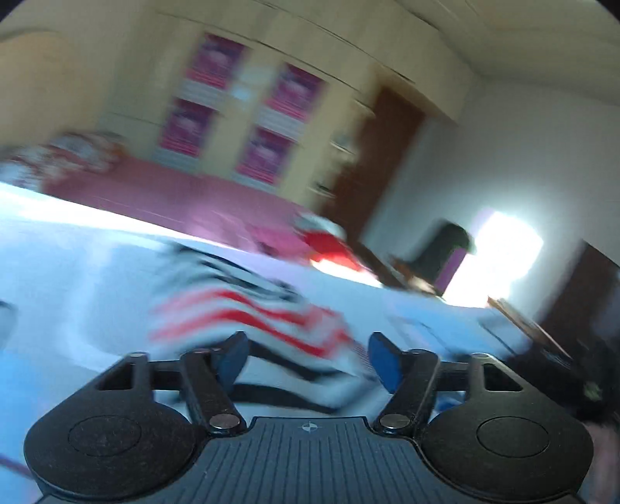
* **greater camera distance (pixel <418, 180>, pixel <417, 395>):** Pixel <418, 180>.
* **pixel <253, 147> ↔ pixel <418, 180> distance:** 203 cm.
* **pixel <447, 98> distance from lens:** 255 cm.
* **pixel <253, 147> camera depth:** 226 cm.
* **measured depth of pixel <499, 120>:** 230 cm.
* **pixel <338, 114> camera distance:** 235 cm.
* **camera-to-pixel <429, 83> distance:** 240 cm.
